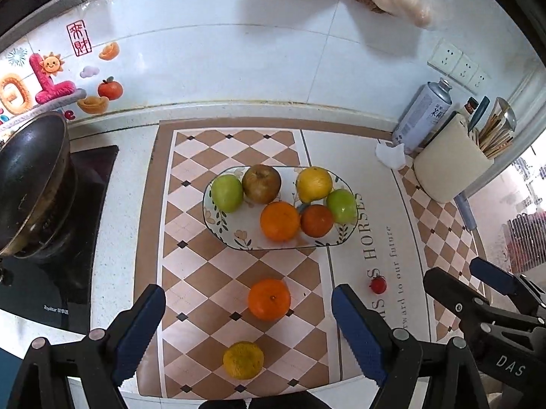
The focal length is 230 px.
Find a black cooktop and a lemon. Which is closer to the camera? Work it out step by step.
Black cooktop: pixel (64, 299), depth ≈ 31.5 cm
Lemon: pixel (313, 182), depth ≈ 37.6 cm
Compare the depths: 31.5 < 37.6
Closer to the camera: black cooktop
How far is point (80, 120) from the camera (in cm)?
43.8
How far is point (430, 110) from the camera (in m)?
0.372
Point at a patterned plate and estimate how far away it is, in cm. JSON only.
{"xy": [238, 229], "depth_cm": 39.0}
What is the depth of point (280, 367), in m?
0.311
